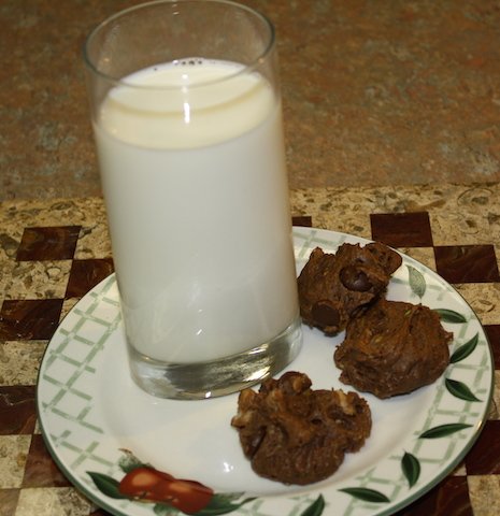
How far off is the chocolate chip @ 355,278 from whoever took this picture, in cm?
58.8
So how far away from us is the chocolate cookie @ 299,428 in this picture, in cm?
53.5
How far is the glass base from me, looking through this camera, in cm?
58.0
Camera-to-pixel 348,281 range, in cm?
58.9
